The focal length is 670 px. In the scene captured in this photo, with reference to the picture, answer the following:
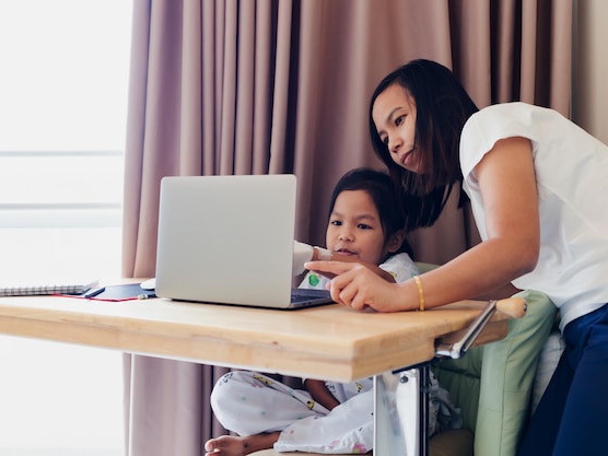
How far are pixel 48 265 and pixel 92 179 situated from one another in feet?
0.95

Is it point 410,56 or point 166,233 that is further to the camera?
point 410,56

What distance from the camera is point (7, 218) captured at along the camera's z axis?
6.53 feet

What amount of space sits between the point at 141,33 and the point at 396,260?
89 centimetres

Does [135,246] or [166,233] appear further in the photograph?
[135,246]

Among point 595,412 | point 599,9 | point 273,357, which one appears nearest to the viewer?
point 273,357

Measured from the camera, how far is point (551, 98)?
172 centimetres

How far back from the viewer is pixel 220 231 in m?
1.03

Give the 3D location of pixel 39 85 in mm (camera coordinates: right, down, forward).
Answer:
(-795, -428, 2013)

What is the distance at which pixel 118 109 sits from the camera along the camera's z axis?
201 cm

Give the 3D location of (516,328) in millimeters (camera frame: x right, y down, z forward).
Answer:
(340, 161, 1068)

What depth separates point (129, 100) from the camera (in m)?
1.74

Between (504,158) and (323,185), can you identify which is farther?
(323,185)

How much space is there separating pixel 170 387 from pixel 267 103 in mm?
790

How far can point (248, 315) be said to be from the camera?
92 cm

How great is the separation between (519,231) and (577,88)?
96cm

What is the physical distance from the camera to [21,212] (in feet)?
6.56

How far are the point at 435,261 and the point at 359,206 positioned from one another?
313 mm

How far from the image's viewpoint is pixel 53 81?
2.01 m

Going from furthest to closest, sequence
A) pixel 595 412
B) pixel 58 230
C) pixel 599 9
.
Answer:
pixel 58 230, pixel 599 9, pixel 595 412

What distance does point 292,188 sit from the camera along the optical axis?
973 millimetres

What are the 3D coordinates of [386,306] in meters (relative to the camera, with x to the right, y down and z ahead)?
(0.11, 0.11, 0.93)

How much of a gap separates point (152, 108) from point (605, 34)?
114 cm
